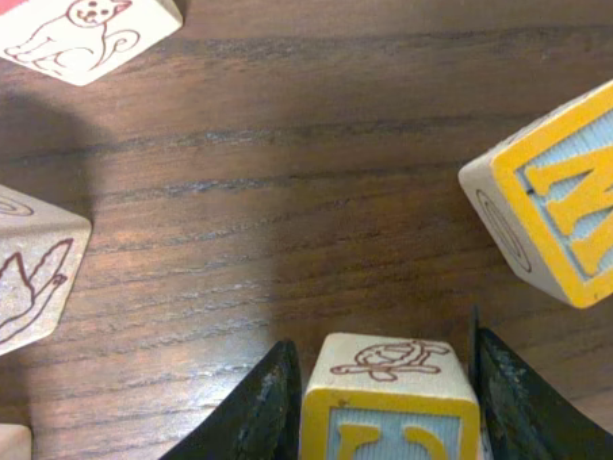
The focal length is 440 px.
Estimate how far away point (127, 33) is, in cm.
9.4
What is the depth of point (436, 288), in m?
0.103
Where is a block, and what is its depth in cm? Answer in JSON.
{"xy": [592, 196], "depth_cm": 7.1}
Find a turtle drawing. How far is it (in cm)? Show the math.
Location: (387, 359)
Edge pixels: (330, 369), (428, 357)
Size in the image = sqrt((428 - 330)^2 + (369 - 357)^2) = 99 px
Real size ≈ 1.9 cm
Depth = focal length * real size / size in the image = 440 * 1.9 / 99 = 8.4 cm
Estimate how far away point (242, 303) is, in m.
0.103
